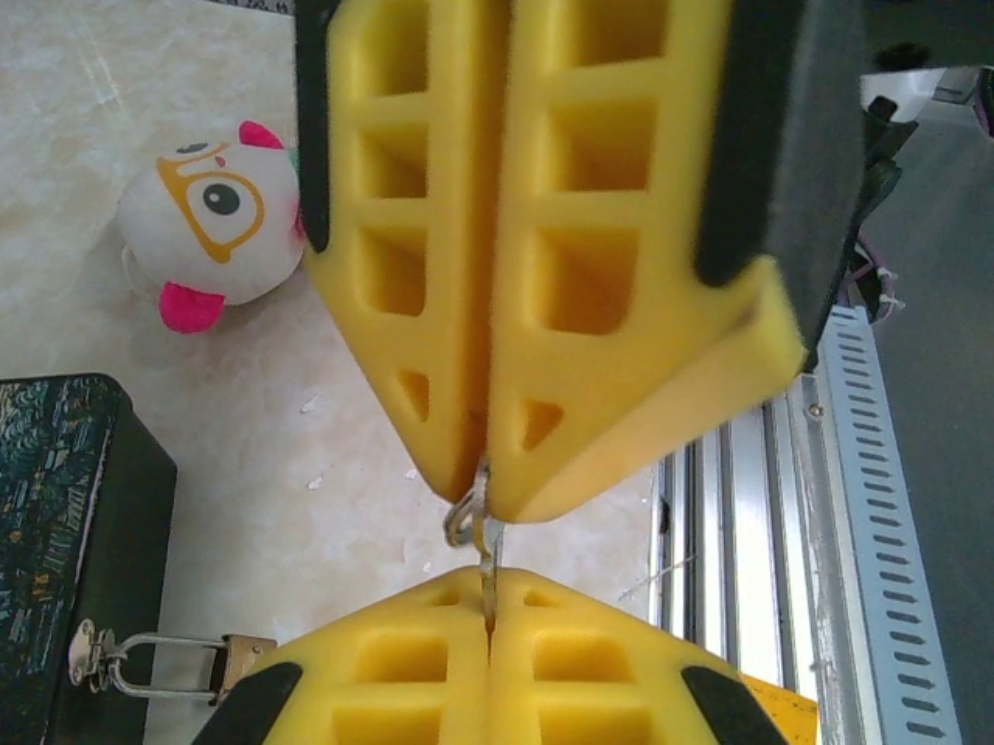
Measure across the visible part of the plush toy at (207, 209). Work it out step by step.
True size ≈ 10.4 cm
Endpoints: (172, 152), (260, 294)
Size in the image = √((260 - 172)² + (294 - 152)²) = 167 px
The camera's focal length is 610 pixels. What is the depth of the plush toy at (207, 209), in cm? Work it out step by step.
Depth = focal length · true size / size in the image = 610 · 10.4 / 167 = 38.0 cm
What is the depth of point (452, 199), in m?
0.063
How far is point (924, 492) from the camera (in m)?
0.375
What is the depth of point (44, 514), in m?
0.243
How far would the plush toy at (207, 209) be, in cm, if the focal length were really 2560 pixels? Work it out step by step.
Depth = focal length · true size / size in the image = 2560 · 10.4 / 167 = 159.4 cm
